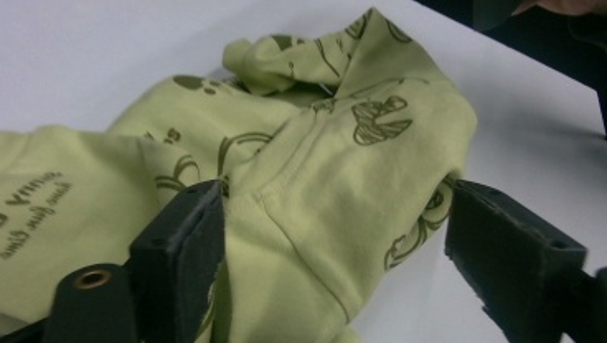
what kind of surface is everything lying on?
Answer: a plain white surface
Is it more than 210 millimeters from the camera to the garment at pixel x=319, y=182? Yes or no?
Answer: no
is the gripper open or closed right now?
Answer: it's open
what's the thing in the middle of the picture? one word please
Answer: clothing
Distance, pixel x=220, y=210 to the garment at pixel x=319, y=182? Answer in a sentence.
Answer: A string stretched from pixel x=220, y=210 to the garment at pixel x=319, y=182 would measure 72 millimeters.
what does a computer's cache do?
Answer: it keeps recently or often used data close by so it can be reached faster.
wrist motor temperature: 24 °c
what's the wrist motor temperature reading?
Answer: 24 °c
